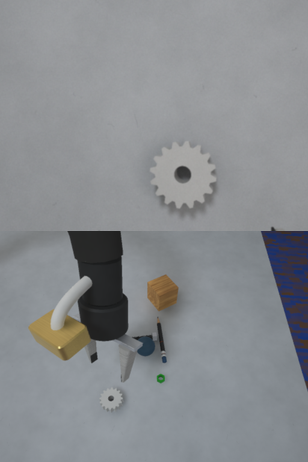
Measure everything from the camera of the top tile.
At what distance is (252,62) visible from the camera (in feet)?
0.711

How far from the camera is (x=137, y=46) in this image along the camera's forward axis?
23.3 cm

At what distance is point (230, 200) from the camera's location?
8.34 inches

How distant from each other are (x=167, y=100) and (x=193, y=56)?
1.48 inches

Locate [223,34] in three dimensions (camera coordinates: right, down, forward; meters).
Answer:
(0.051, -0.060, 0.222)

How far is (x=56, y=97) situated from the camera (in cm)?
24.2

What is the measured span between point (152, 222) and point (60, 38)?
0.520 feet

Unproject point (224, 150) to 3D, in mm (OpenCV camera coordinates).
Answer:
(50, 25, 215)

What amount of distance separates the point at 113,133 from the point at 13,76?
0.096 meters

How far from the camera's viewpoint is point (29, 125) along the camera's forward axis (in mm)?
244

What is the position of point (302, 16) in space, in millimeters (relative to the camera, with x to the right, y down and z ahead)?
(107, -71, 213)

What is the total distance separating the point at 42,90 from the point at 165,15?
11.3cm

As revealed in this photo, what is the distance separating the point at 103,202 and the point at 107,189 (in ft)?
0.034

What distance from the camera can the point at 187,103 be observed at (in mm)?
223

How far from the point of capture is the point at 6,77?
0.823ft

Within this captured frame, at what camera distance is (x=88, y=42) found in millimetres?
241

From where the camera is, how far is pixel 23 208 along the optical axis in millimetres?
239
